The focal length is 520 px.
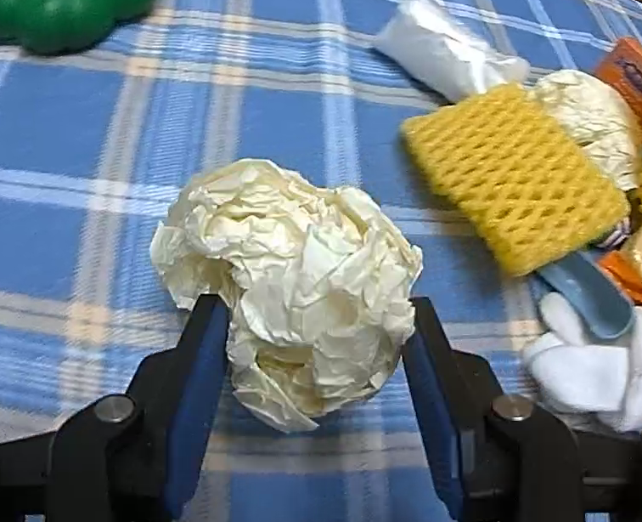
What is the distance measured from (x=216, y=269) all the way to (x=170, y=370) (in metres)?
0.029

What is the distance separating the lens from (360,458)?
0.502ft

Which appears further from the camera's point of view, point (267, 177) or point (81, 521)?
point (267, 177)

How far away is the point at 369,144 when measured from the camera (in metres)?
0.210

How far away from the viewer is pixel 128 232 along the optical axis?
0.557ft

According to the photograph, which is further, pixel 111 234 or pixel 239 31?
pixel 239 31

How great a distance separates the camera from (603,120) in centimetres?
19.3

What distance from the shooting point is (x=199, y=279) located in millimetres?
121

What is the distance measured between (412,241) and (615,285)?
3.15 inches

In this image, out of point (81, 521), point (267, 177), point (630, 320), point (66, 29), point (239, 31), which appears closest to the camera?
point (81, 521)

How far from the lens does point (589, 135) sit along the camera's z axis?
0.635 ft

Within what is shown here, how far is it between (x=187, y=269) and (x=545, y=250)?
11.4 centimetres

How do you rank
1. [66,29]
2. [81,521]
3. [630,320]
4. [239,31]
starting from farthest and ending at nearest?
[239,31] → [66,29] → [630,320] → [81,521]

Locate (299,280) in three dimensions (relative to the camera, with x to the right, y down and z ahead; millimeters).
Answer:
(-4, 4, 101)

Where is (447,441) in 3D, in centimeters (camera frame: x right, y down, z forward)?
(2.0, 2.9, 7.8)

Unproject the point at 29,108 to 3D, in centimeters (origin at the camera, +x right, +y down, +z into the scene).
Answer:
(-11.8, -5.7, 18.1)

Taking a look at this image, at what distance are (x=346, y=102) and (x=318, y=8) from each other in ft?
0.223

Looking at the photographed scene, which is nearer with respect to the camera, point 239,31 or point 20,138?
point 20,138

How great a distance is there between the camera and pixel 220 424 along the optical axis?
0.490 feet

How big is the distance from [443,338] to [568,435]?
3.5 cm

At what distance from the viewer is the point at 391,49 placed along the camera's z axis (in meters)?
0.228

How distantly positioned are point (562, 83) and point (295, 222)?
162 millimetres

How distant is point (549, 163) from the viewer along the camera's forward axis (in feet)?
0.578
